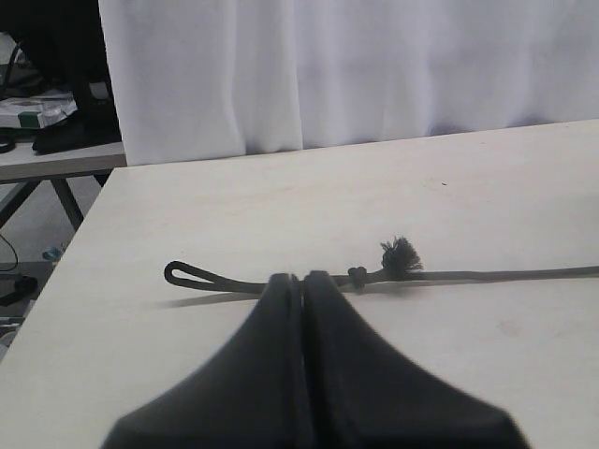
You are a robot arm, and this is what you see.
Is the tuft at <401, 255> leftwards compared to the claw? Format: JSON
Answer: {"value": false}
Would the hand remain short of the tuft at <401, 255> following a 20 inches forward move along its axis? Format: JSON
Answer: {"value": false}
